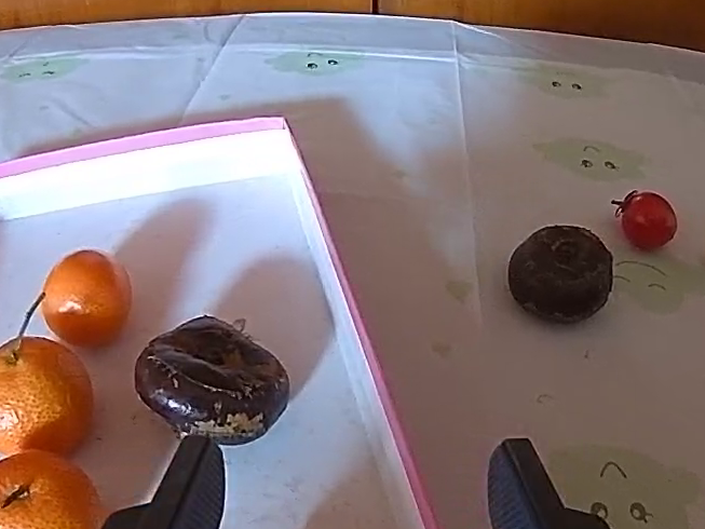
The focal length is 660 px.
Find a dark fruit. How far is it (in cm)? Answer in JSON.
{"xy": [211, 378], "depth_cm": 18.8}
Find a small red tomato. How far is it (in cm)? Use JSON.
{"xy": [648, 218], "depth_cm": 28.8}
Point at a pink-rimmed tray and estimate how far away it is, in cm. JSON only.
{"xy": [392, 443], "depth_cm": 17.9}
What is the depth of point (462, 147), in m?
0.353
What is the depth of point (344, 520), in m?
0.188
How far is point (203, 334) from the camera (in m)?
0.208
